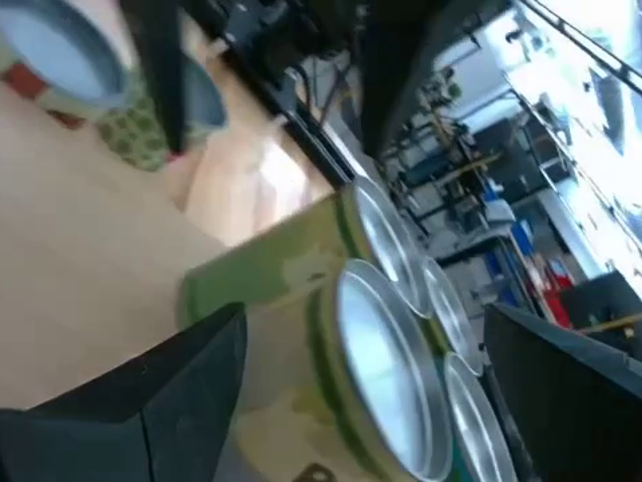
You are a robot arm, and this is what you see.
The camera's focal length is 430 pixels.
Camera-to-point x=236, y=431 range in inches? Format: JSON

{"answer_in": 5.1}

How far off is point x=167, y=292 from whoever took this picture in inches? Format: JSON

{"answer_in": 8.0}

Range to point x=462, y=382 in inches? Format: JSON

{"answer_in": 7.3}

